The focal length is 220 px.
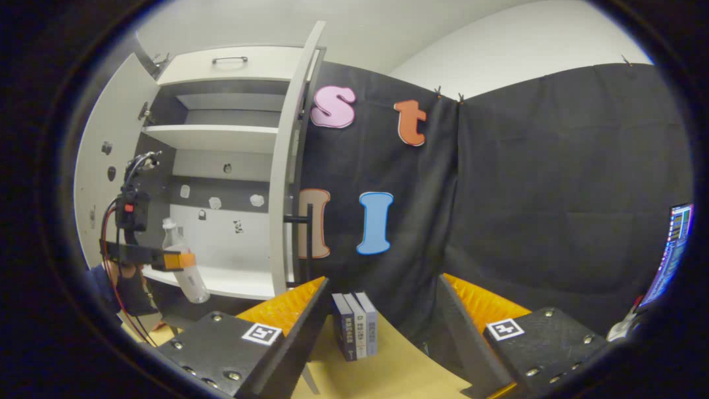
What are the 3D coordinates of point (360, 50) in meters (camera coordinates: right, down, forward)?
(0.000, -1.656, 1.587)

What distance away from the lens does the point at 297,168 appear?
0.418 m

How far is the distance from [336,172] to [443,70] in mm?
1252

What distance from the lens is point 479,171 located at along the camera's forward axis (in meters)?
0.767

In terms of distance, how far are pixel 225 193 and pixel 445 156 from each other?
92.3 cm

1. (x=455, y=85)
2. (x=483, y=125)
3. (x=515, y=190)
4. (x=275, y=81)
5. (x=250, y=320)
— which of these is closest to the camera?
(x=250, y=320)

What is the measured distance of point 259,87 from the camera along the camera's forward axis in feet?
1.467

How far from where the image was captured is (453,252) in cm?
83.0

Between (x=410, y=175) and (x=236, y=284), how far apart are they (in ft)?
2.586

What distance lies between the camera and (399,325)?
89.1 centimetres

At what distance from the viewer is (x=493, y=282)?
0.607m

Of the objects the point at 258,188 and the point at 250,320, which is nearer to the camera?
the point at 250,320

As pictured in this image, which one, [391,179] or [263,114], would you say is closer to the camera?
[263,114]

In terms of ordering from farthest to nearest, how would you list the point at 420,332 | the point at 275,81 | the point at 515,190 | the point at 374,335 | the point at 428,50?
1. the point at 428,50
2. the point at 420,332
3. the point at 515,190
4. the point at 374,335
5. the point at 275,81

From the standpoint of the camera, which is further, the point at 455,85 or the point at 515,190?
the point at 455,85

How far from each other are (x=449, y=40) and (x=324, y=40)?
44.39 inches

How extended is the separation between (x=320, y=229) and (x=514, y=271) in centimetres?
73.7

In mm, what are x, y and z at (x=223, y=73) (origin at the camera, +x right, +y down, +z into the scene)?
(-350, -348, 364)

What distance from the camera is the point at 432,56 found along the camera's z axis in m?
1.310

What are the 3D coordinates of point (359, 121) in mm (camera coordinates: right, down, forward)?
(12, -360, 805)

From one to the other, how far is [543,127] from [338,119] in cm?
79.7

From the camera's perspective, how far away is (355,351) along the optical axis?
19.69 inches

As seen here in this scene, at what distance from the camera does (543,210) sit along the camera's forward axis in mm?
483
